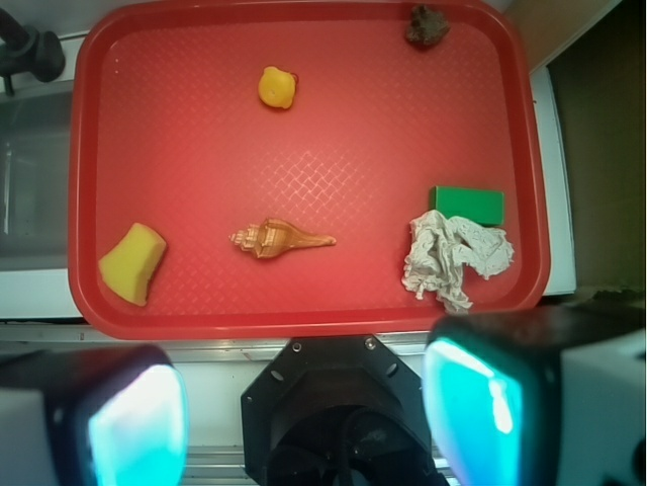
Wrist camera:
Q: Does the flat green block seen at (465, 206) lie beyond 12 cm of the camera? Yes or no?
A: yes
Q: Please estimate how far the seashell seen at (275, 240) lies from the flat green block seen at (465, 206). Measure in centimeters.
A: 16.5
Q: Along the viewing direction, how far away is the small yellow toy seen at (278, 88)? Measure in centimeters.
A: 28.4
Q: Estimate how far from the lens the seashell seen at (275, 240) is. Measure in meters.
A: 0.270
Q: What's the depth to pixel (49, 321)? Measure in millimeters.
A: 296
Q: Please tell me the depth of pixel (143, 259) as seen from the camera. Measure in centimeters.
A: 27.0
